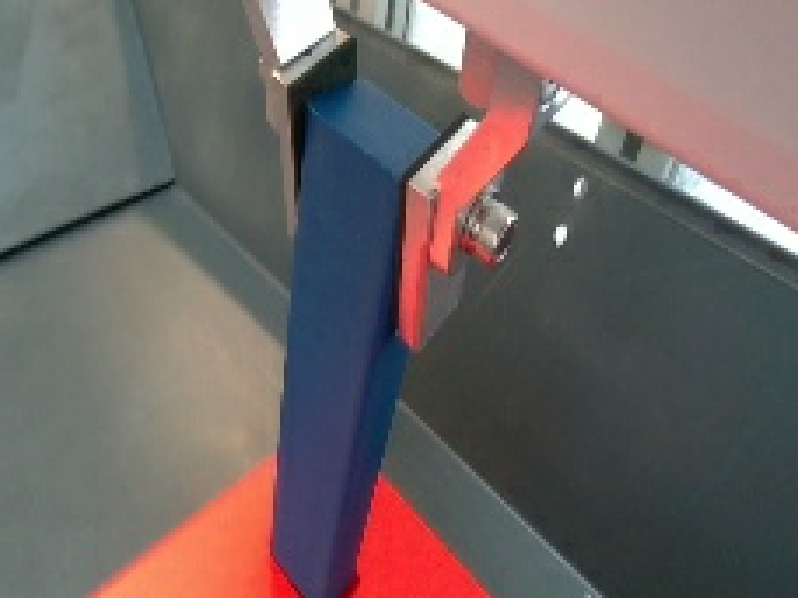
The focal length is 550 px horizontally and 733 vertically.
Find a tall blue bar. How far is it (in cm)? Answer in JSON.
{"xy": [344, 365], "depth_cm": 15.2}
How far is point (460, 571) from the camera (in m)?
0.23
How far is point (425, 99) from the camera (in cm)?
31.5
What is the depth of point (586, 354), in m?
0.28
